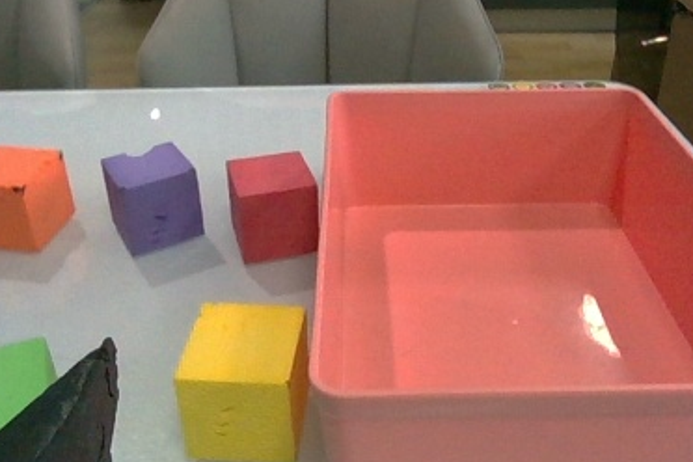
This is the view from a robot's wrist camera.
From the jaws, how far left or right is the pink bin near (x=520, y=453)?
right: 7.4 centimeters
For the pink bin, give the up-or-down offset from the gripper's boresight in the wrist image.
down: 19.8 centimeters
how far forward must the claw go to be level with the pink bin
15.3 centimeters
